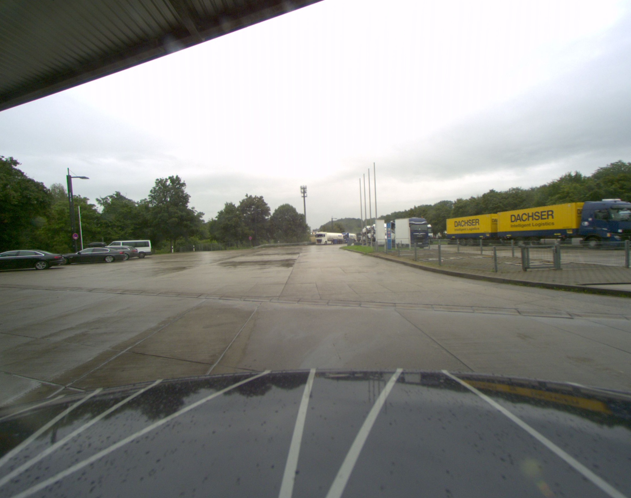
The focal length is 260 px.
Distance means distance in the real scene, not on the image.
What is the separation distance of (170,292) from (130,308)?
169 cm

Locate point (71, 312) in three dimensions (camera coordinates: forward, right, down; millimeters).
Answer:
(6506, -6203, 1616)

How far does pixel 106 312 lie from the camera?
647 cm

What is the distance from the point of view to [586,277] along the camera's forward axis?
8.03 meters

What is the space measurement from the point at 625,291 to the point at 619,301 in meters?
0.81

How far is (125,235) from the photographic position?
37.6 metres

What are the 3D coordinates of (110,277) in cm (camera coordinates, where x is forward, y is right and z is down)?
(1307, -1047, 144)

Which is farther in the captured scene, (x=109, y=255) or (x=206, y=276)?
(x=109, y=255)

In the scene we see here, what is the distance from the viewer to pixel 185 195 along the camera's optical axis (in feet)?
143

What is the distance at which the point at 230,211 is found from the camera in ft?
181

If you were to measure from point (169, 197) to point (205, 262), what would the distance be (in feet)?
90.1

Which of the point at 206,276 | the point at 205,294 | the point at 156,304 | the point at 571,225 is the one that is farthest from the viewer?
the point at 571,225

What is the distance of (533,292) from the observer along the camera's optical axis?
7017 millimetres

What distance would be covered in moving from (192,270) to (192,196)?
116 ft

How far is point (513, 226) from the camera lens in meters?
27.6

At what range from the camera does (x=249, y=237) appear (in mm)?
56388

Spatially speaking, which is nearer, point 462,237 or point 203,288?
point 203,288

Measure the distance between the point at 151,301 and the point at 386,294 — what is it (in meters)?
6.86

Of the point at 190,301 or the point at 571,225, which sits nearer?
the point at 190,301

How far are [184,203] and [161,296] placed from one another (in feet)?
135

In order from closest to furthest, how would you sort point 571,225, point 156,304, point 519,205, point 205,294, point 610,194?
point 156,304
point 205,294
point 571,225
point 610,194
point 519,205

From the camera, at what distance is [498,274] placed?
883 centimetres

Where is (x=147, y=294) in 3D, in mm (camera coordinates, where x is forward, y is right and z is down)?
(8219, -5396, 1458)
